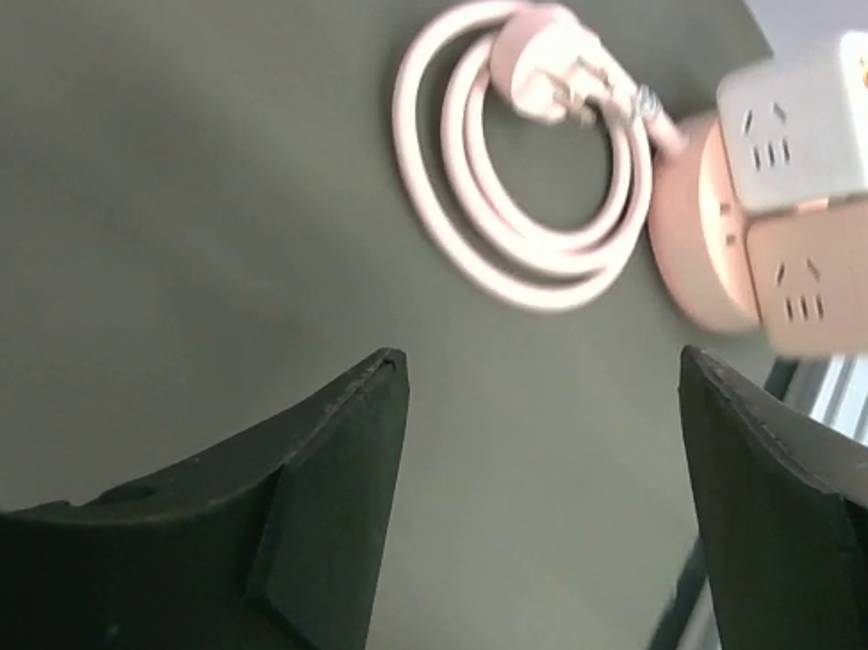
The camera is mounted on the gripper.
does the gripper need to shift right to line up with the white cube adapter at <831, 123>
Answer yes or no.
Yes.
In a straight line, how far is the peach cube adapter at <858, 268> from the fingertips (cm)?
The peach cube adapter at <858, 268> is 15.3 centimetres away.
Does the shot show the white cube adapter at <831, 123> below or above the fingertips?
In the shot, the white cube adapter at <831, 123> is above the fingertips.
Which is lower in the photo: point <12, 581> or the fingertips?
Point <12, 581> is lower in the photo.
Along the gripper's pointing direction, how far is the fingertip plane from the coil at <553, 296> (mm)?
74 millimetres.
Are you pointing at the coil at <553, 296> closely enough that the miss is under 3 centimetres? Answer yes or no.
No.
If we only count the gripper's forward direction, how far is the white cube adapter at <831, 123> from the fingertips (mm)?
That'd be 120 millimetres.
